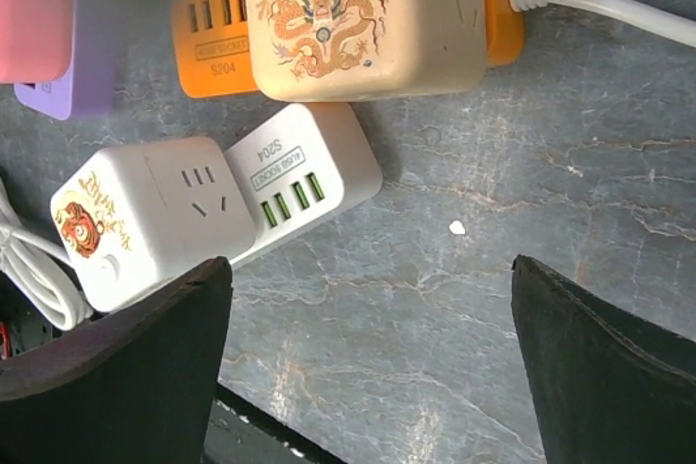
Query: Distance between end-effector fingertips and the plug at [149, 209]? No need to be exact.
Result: 11 cm from the fingertips.
